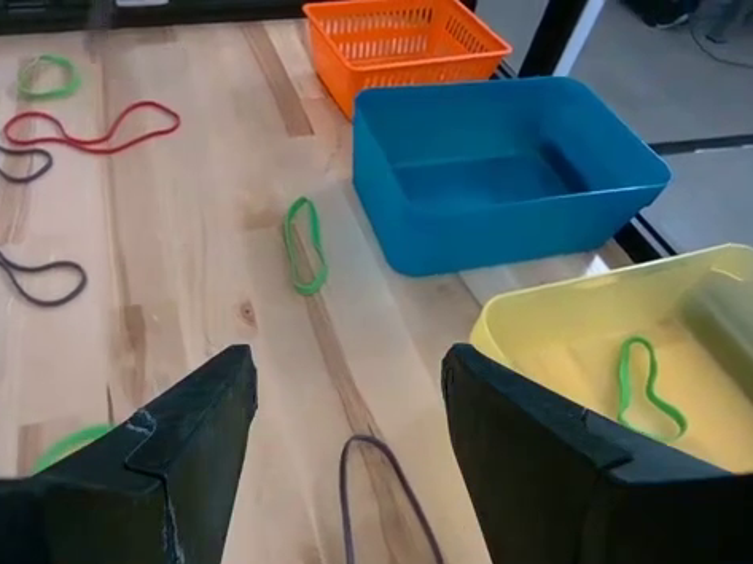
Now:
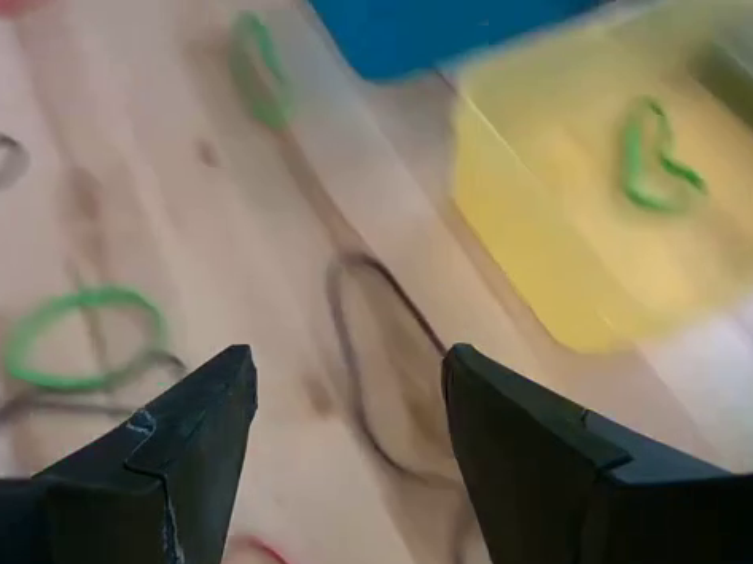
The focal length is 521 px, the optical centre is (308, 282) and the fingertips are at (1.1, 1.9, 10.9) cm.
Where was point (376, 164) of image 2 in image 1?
[395, 351]
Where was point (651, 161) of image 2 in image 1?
[641, 395]
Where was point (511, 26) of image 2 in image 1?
[529, 251]
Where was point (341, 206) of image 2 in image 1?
[358, 383]
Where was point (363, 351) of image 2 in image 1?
[359, 527]
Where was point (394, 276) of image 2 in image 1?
[397, 460]
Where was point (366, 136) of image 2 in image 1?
[390, 322]
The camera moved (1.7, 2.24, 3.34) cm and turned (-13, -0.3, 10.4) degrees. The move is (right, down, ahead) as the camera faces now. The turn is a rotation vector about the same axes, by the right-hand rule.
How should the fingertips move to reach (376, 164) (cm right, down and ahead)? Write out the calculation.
In image 1: (395, 351)
Lens distortion: small
Without the rotation = (395, 351) rotated by (13, 0.3, -10.4) degrees = (398, 216)
Disparity in y = 216 − 164 = 52 px
Pixels from centre = 216 − 282 = -66 px
Depth = (focal length × move down − pixels from centre × move ahead) / disparity = (521 × 2.24 − (-66) × 3.34) / 52 = (1167.04 − (-220.44)) / 52 = 1387.48 / 52 = 26.7 cm
Right of the camera = (x − centre x) × depth / focal length = (376 − 308) × 26.7 / 521 = 3.5 cm
Down from the camera = (y − centre y) × depth / focal length = (164 − 282) × 26.7 / 521 = -6.0 cm
Offset = (right, down, depth) − fingertips = (3.5, -6.0, 26.7) − (1.1, 1.9, 10.9) = (2.4, -7.9, 15.8) cm
Between the fingers? no
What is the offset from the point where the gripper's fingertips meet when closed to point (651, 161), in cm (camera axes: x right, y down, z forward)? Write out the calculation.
In image 1: (641, 395)
Lens distortion: small
Without the rotation = (641, 395) rotated by (13, 0.3, -10.4) degrees = (646, 214)
Disparity in y = 214 − 161 = 53 px
Pixels from centre = 214 − 282 = -68 px
Depth = (focal length × move down − pixels from centre × move ahead) / disparity = (521 × 2.24 − (-68) × 3.34) / 53 = (1167.04 − (-227.12)) / 53 = 1394.16 / 53 = 26.3 cm
Right of the camera ≈ 17.6 cm
Down from the camera ≈ -6.2 cm
Offset = (right, down, depth) − fingertips = (17.6, -6.2, 26.3) − (1.1, 1.9, 10.9) = (16.5, -8.1, 15.4) cm
Between the fingers? no
